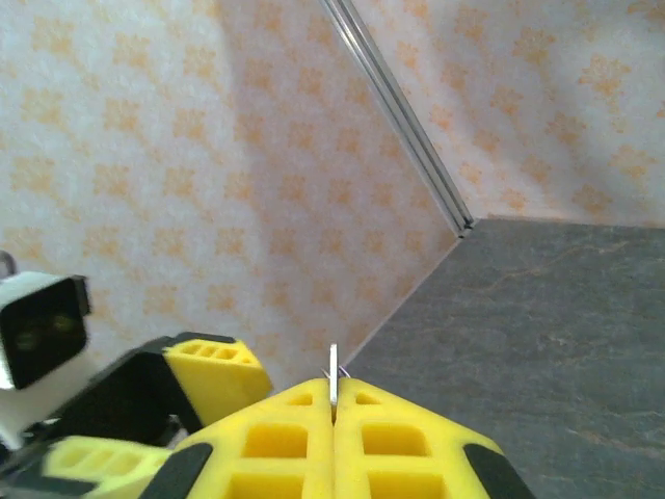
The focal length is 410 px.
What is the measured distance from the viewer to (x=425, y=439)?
68 millimetres

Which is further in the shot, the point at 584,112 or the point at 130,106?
the point at 130,106

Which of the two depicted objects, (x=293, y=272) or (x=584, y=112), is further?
(x=293, y=272)

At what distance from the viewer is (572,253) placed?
1.971 feet

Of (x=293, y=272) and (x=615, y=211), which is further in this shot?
(x=293, y=272)

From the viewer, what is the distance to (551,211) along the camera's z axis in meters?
0.690

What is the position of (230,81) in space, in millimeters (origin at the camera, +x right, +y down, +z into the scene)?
(-171, -265, 651)

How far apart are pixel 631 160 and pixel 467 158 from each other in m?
0.278

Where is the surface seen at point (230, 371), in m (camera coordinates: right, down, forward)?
(-0.056, 0.066, 0.213)

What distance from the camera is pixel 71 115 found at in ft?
1.837

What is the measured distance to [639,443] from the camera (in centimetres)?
36.9

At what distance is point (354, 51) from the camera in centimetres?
73.5

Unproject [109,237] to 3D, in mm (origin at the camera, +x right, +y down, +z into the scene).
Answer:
(-335, -13, 596)

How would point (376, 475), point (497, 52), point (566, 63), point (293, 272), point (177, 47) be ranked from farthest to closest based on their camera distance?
1. point (293, 272)
2. point (177, 47)
3. point (497, 52)
4. point (566, 63)
5. point (376, 475)

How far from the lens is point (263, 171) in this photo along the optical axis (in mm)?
691

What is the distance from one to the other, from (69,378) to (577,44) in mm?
593

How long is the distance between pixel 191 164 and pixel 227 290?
0.697ft

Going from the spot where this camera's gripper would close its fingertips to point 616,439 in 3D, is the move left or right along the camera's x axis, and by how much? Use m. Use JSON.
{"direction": "right", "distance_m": 0.265}

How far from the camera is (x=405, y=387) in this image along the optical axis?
58.7 cm

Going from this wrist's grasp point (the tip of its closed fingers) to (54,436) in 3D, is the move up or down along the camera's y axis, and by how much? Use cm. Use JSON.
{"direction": "down", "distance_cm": 5.1}

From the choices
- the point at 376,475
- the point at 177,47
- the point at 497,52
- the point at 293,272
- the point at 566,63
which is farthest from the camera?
the point at 293,272

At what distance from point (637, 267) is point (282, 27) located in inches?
25.22

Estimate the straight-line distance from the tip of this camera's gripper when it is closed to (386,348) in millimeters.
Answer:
608

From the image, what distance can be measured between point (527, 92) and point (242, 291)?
53.8cm

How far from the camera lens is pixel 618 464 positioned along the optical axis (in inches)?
14.38

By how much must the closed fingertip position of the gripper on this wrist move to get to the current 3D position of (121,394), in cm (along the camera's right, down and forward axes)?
(-11.6, 4.4, 12.2)

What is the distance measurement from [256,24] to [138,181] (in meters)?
0.317
